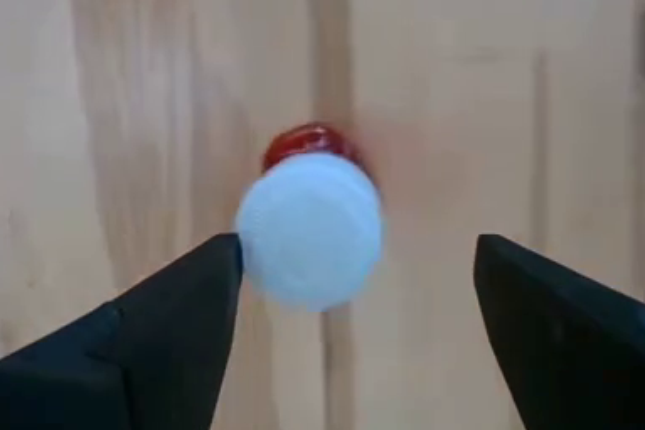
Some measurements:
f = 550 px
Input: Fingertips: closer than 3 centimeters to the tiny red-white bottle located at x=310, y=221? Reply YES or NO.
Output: YES
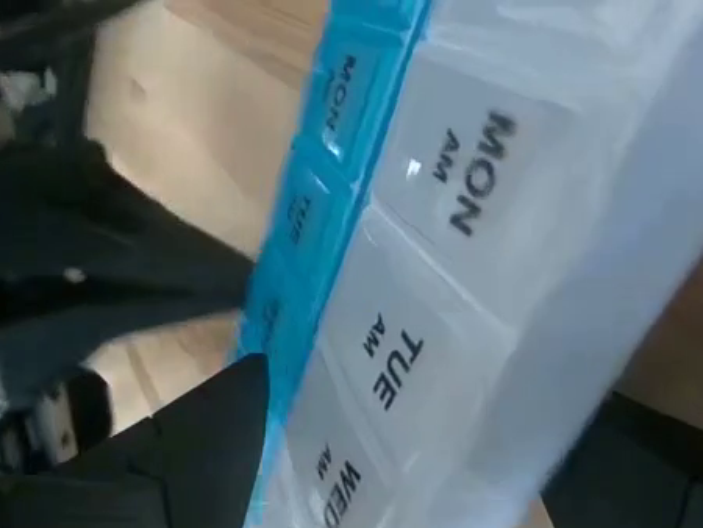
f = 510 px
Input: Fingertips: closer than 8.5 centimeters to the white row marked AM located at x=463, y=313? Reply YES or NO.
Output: YES
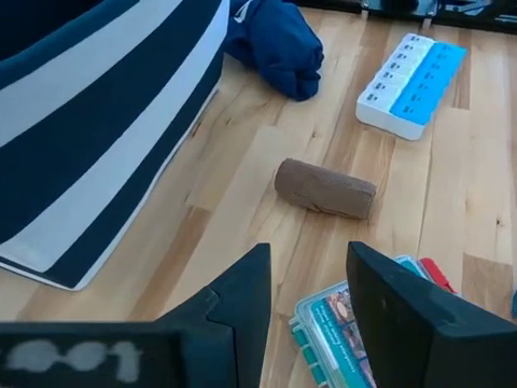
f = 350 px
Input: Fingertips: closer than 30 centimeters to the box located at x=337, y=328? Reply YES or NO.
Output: YES
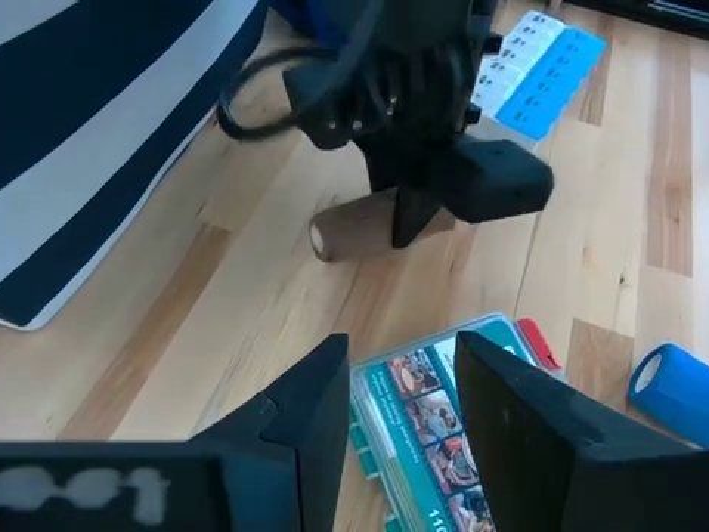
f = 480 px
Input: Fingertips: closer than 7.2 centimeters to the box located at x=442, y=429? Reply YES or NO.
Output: NO
